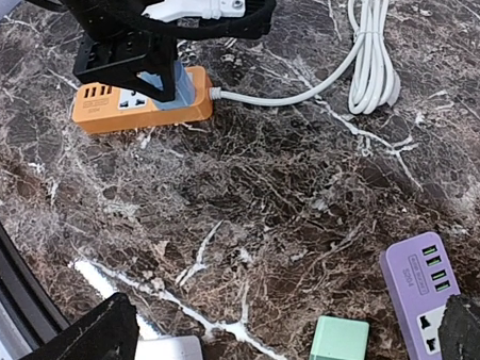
1. Because of the purple power strip at pixel (416, 264), which side of the frame is the safe lane, left or right?
Options: left | right
left
2. In a left-right mirrored copy of the photo, which side of the purple power strip at pixel (416, 264) is the small green adapter cube at pixel (340, 339) on, right or left?
Options: left | right
right
3. If you crop this photo from the bottom edge upward, is the small green adapter cube at pixel (340, 339) the last of the two to be cut away, compared with the purple power strip at pixel (416, 264)?
Options: yes | no
no
